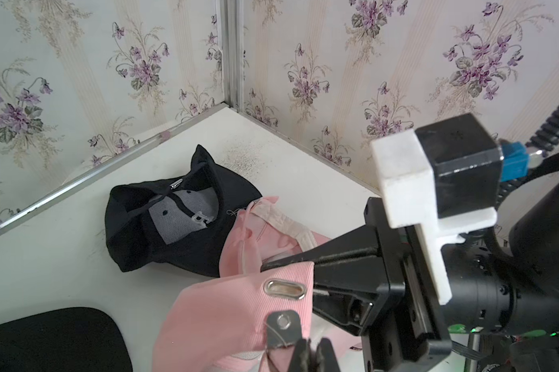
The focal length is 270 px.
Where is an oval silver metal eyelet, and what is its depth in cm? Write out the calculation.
Location: (283, 289)
Edge pixels: (263, 286), (306, 292)
Size in the image = √((306 − 263)² + (292 − 286)²) = 43 px
Physical size ≈ 2.6 cm
Depth = focal length × physical size ÷ size in the image = 270 × 2.6 ÷ 43 = 16.3 cm
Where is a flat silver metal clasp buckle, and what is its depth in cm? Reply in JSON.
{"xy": [282, 326], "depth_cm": 15.0}
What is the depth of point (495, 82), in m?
0.48
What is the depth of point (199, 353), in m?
0.16
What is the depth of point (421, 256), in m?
0.17
